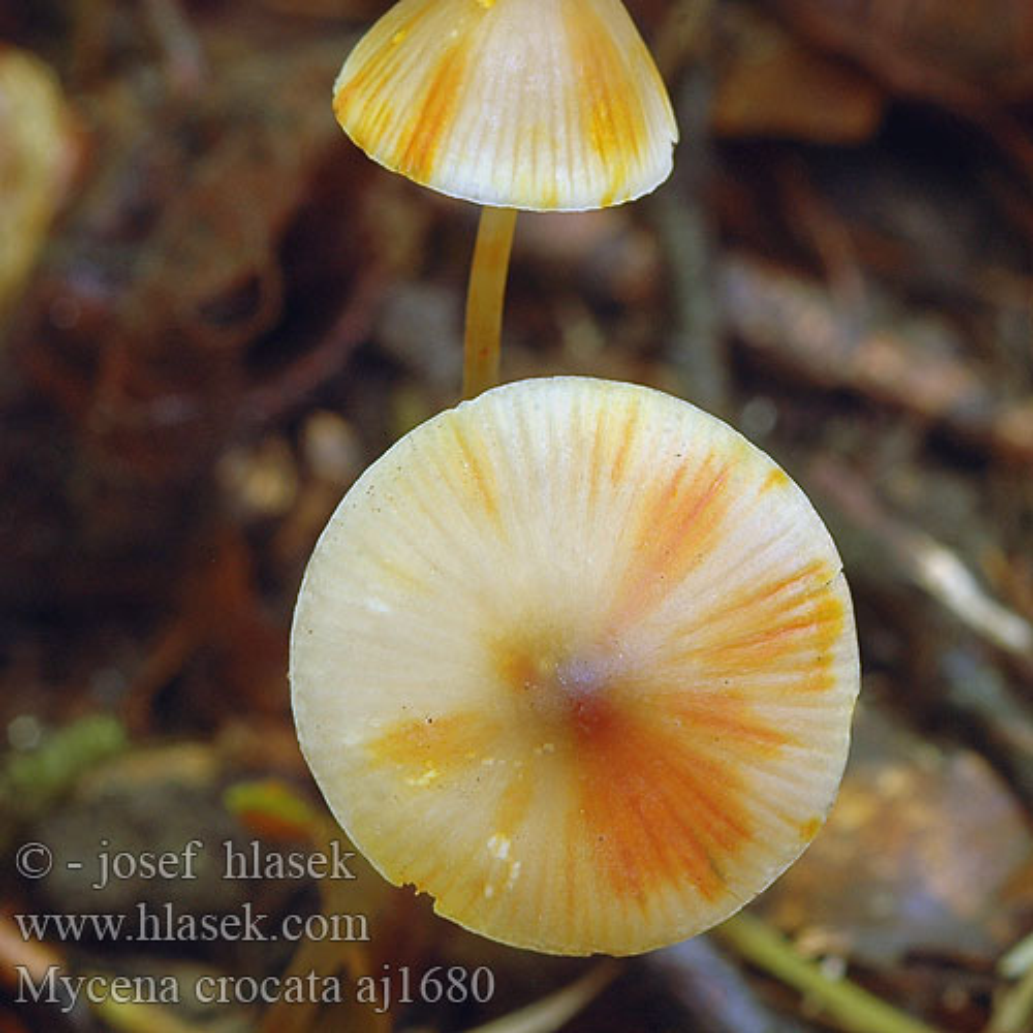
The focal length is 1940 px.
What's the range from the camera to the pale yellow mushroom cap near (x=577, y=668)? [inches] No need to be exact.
The pale yellow mushroom cap near (x=577, y=668) sits about 3 inches away.

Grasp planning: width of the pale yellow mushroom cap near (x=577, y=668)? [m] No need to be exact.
I'd put it at 0.02 metres.

